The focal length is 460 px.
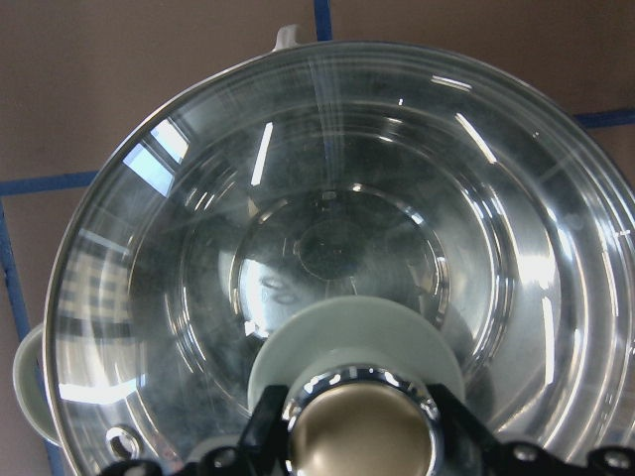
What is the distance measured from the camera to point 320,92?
19.7 cm

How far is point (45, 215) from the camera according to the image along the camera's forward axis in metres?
0.317

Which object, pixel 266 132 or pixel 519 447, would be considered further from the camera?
pixel 266 132

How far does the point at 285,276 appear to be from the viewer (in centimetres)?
27.8

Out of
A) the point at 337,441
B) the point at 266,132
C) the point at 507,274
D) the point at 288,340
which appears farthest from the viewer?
the point at 507,274

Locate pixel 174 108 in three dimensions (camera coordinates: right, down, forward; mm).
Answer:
(-58, -49, 179)

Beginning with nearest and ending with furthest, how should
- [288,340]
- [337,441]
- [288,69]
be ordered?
[337,441] → [288,340] → [288,69]

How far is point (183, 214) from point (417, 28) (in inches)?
7.53

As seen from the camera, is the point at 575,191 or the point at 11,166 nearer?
the point at 575,191

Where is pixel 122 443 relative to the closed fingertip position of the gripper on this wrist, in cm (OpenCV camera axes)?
(-9.6, 2.9, 3.5)

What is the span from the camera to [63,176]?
31.2cm

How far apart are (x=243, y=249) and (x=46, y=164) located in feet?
0.519

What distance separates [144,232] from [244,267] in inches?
3.03

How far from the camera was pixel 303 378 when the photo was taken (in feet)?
0.471

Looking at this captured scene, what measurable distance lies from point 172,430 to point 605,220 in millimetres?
209

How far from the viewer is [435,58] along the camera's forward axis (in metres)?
0.178

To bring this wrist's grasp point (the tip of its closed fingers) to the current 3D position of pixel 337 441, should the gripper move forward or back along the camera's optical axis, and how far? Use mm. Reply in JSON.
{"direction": "back", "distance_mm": 28}

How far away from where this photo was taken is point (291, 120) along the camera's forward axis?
0.212 metres

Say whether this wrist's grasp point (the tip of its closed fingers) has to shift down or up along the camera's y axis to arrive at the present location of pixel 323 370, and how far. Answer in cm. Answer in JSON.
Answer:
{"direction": "up", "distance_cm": 1.9}

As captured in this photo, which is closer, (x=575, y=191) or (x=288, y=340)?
(x=288, y=340)

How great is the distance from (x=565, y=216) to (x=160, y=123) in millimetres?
172

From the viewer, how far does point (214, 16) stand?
0.962 feet

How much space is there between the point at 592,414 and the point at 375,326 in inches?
4.59

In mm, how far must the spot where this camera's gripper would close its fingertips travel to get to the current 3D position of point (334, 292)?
122

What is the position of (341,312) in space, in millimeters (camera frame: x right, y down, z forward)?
(6, 26, 154)

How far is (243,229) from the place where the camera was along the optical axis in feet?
0.863

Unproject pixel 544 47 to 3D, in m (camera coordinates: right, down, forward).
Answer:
(0.143, -0.122, 0.296)
